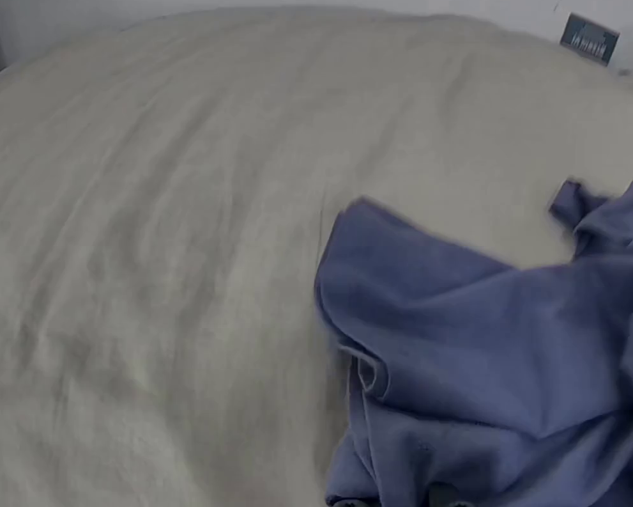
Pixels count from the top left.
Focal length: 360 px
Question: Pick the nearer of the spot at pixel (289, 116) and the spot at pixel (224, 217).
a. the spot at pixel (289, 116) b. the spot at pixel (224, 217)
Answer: b. the spot at pixel (224, 217)

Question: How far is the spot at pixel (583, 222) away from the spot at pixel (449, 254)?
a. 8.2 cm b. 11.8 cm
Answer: b. 11.8 cm

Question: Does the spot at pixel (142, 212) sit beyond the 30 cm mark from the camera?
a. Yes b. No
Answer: b. No

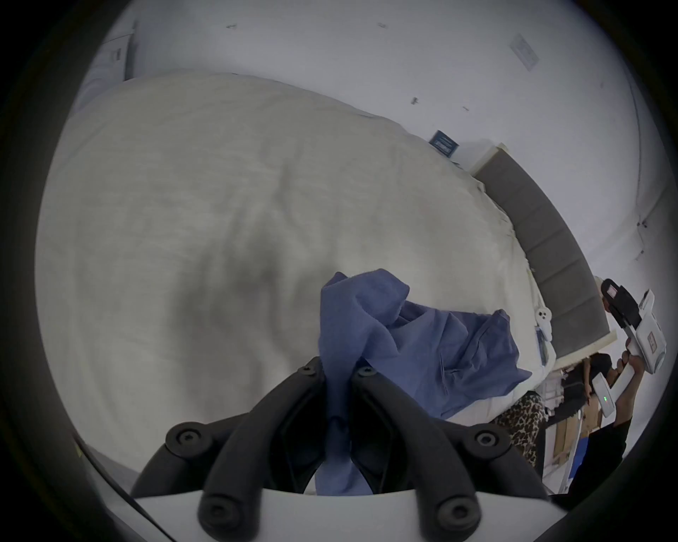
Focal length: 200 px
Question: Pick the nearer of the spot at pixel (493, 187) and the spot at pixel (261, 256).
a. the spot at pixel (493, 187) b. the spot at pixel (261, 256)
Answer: b. the spot at pixel (261, 256)

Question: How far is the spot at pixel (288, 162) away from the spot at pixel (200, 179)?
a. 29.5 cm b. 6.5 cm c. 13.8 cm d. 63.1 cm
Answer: c. 13.8 cm

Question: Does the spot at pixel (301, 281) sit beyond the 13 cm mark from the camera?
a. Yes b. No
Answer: a. Yes

